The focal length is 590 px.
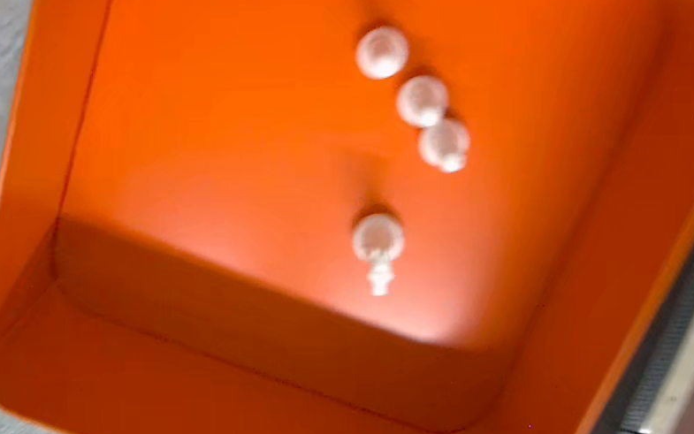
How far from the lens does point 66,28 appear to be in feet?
0.552

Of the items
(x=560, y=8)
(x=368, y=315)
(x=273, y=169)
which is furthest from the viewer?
(x=368, y=315)

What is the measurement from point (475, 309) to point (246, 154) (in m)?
0.103

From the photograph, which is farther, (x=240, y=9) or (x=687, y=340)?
(x=687, y=340)

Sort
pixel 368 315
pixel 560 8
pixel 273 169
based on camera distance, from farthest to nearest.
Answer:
pixel 368 315 → pixel 273 169 → pixel 560 8

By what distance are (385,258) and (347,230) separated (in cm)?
1.7

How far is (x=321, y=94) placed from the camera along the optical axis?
207 mm

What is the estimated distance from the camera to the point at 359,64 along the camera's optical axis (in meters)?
0.202

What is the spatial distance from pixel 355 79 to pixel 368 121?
0.015m

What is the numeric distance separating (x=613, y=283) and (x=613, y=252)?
10mm

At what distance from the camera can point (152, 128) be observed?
213 mm

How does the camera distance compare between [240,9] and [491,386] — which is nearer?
[240,9]

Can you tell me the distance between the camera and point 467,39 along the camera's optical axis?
0.198 metres

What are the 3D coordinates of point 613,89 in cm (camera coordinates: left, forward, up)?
(-9.2, 20.4, 4.2)

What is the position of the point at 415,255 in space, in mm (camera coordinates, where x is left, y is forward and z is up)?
(-26, 229, -12)

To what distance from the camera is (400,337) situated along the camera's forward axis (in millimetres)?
242

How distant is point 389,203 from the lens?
8.73 inches

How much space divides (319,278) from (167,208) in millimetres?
62

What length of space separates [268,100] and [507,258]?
4.12 inches

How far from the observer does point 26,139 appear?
0.168m

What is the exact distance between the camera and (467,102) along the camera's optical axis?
0.206 meters

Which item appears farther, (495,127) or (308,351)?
(308,351)

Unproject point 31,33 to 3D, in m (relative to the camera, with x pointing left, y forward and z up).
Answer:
(0.080, 0.146, 0.044)
